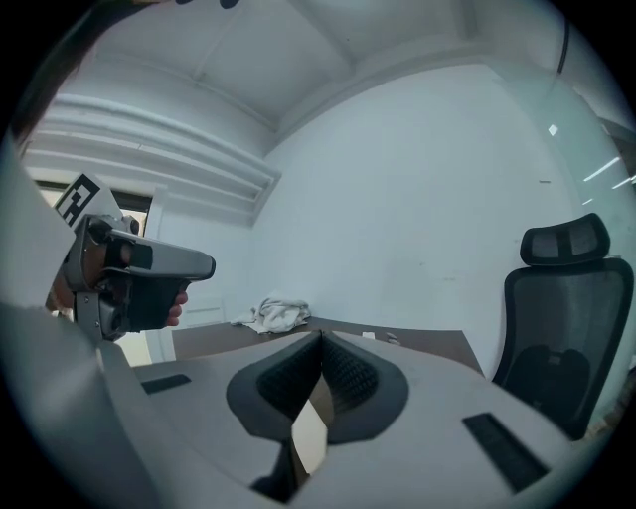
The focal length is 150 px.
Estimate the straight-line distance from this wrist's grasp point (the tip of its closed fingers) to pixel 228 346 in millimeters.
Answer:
655

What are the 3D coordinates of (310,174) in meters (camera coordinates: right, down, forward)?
(-0.076, -0.715, 1.193)

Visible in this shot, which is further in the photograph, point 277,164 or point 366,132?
point 277,164

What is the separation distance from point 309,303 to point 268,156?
6.135ft

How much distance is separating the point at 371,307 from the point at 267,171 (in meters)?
1.54

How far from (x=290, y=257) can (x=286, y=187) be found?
70.6 cm

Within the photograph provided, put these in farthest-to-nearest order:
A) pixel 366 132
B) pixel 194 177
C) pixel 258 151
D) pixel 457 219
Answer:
pixel 258 151 > pixel 194 177 > pixel 366 132 > pixel 457 219

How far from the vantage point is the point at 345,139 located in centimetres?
100.2

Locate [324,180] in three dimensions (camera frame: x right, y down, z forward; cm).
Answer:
(3.9, -60.0, 109.2)

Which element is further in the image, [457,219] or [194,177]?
[194,177]

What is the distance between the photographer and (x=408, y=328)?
26.39 inches

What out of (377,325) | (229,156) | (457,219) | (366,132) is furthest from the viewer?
(229,156)

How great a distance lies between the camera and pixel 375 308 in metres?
0.79

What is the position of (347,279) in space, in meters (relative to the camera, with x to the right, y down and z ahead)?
(0.172, 0.137, 0.913)

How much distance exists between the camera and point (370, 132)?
87.6 cm

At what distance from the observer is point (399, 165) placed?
0.76m

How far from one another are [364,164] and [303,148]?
2.458 ft

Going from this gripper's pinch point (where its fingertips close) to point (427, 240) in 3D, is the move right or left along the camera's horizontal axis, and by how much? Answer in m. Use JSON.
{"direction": "right", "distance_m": 0.552}

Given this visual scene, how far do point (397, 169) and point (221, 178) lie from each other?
1.68 meters

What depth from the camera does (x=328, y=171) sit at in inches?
42.32

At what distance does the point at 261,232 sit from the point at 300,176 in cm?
71.6

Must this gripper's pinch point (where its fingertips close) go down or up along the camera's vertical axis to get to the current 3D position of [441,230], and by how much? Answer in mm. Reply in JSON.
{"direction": "up", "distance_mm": 190}

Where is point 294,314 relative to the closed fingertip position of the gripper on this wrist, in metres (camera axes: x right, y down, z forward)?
(-0.132, 0.266, 0.699)

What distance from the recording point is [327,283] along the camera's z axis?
3.286 ft

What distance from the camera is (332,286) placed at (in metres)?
0.97

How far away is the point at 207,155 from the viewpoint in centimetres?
101.0

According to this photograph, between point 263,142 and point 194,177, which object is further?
point 263,142
